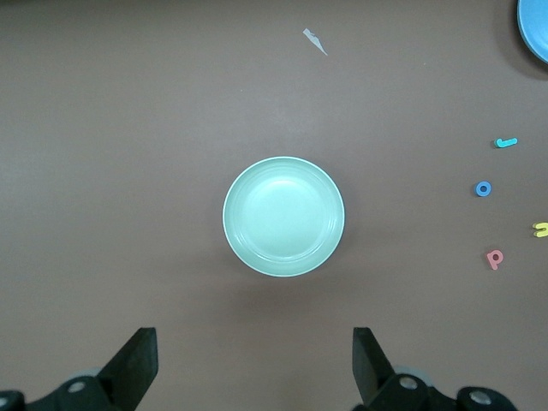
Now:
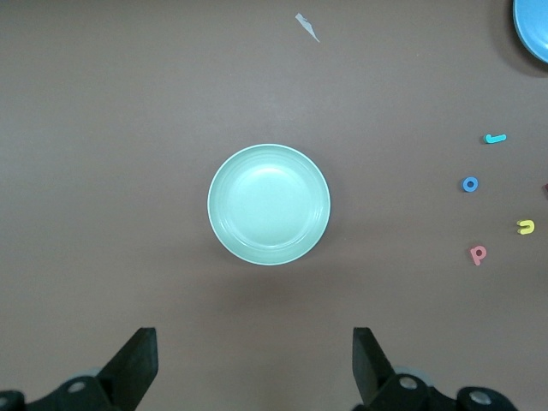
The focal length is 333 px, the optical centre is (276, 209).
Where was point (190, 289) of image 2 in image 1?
[207, 303]
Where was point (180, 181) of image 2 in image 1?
[194, 197]
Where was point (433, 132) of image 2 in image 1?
[444, 138]
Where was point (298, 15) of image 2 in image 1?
[305, 31]
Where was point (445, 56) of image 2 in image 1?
[452, 64]
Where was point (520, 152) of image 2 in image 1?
[532, 155]
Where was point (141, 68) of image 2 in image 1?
[154, 88]
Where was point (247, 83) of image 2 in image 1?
[258, 98]
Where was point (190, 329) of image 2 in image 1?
[208, 343]
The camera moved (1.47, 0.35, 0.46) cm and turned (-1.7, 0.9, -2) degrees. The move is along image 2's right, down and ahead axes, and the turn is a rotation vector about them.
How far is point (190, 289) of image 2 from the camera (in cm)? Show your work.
Match in image 1: (207, 303)
Lens distortion: small
With the camera's turn undone = (207, 303) rotated by (1.7, -0.9, 2) degrees = (199, 290)
Disparity in x = 199 - 190 = 9 px, too small to triangulate
Depth ≈ 57.8 cm
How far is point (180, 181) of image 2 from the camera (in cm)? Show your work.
Match in image 1: (194, 197)
Lens distortion: small
With the camera's turn undone = (194, 197) rotated by (1.7, -0.9, 2) degrees = (189, 184)
Disparity in x = 189 - 180 = 9 px, too small to triangulate
Depth ≈ 55.4 cm
